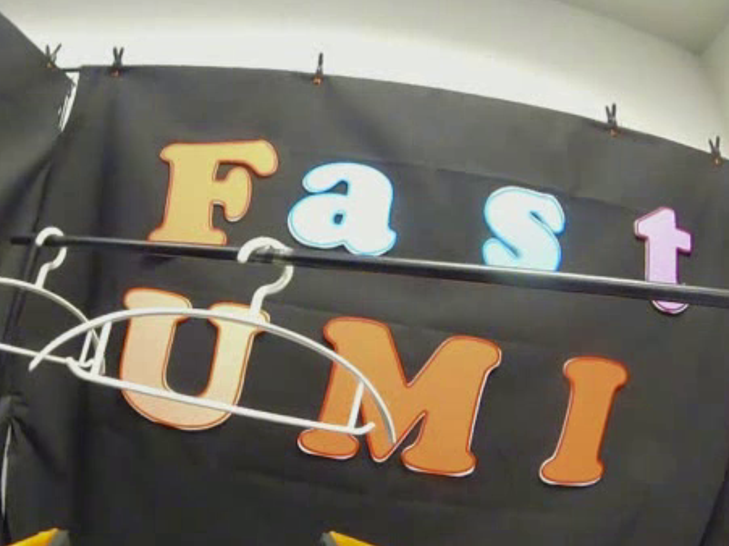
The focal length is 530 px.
Depth estimate for the black rail @ (x=466, y=272), please. Reply in plain English. Around 49.3 centimetres.
Depth estimate for point (x=133, y=125), please. Reply in plain English. Depth: 96.7 centimetres.
Point (x=104, y=125) vs point (x=264, y=336), which is nearer the lens? Reply in plain English. Point (x=264, y=336) is the nearer one.
